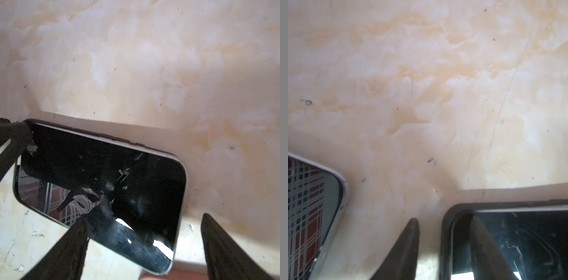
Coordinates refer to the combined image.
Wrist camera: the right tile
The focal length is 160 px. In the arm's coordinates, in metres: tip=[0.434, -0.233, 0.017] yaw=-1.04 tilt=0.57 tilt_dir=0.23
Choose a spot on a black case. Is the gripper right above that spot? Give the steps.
Black case: at (445, 242)
Going straight down, the gripper lands at: (440, 225)
Offset right in the picture ~ 0.003 m
Offset up in the picture ~ -0.009 m
Picture right, in the arm's axes = (cos(yaw), sin(yaw)) = (cos(-1.04), sin(-1.04)) = (0.506, -0.862)
Picture up, in the arm's axes = (-sin(yaw), cos(yaw)) = (0.862, 0.506)
Move = offset right * picture right + offset up * picture up = 0.003 * (0.506, -0.862) + (-0.009) * (0.862, 0.506) = (-0.006, -0.007) m
Target = tip + move = (0.434, -0.233) + (-0.006, -0.007) = (0.428, -0.240) m
Distance to move = sqrt((-0.006)**2 + (-0.007)**2) = 0.009 m
Lined up (within 0.02 m)? 0.009 < 0.02, so yes
